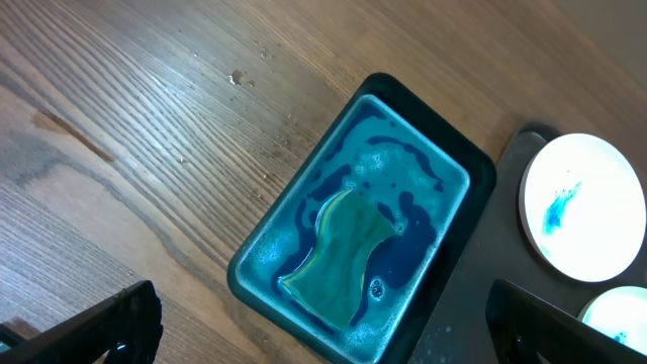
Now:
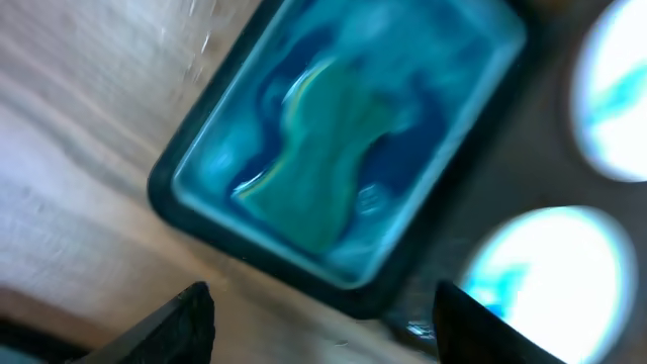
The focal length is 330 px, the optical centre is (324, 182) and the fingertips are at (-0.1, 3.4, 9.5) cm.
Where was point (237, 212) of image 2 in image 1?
[279, 296]
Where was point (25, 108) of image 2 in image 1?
[144, 213]
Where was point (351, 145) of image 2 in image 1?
[364, 246]
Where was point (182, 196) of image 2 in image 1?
[241, 280]
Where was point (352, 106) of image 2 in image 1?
[364, 219]
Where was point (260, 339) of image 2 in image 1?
out of view
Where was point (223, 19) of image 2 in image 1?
[280, 160]
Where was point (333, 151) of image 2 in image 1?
[352, 251]
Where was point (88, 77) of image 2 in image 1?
[190, 193]
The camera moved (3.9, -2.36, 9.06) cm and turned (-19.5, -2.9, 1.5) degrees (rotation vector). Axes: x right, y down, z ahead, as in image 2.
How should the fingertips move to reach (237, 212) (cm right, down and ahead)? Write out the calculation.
Same point in image 1: (279, 296)
Lens distortion: small
Without the rotation = (279, 296) rotated by (19.5, 2.9, -1.5) degrees = (299, 180)
Shift in x = 299 - 237 = 62 px
Pixels from centre = 299 - 324 = -25 px
Depth = (focal length × move right - pixels from centre × move ahead) / shift = (330 × 3.9 - (-25) × 9.06) / 62 = (1287 - (-226.5)) / 62 = 1513.5 / 62 = 24.4 cm
Right of the camera = (x - centre x) × depth / focal length = (237 - 324) × 24.4 / 330 = -6.4 cm
Down from the camera = (y - centre y) × depth / focal length = (212 - 182) × 24.4 / 330 = 2.2 cm
From the fingertips = (right, down, depth) - fingertips = (-6.4, 2.2, 24.4) - (-0.1, 3.4, 9.5) = (-6.3, -1.2, 14.9) cm
Between the fingers? no
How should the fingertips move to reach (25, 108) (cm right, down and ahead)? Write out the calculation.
Same point in image 1: (144, 213)
Lens distortion: small
Without the rotation = (144, 213) rotated by (19.5, 2.9, -1.5) degrees = (161, 104)
Shift in x = 161 - 25 = 136 px
Pixels from centre = 161 - 324 = -163 px
Depth = (focal length × move right - pixels from centre × move ahead) / shift = (330 × 3.9 - (-163) × 9.06) / 136 = (1287 - (-1476.78)) / 136 = 2763.78 / 136 = 20.3 cm
Right of the camera ≈ -18.6 cm
Down from the camera ≈ -4.6 cm
From the fingertips = (right, down, depth) - fingertips = (-18.6, -4.6, 20.3) - (-0.1, 3.4, 9.5) = (-18.5, -8.0, 10.8) cm
Between the fingers? no
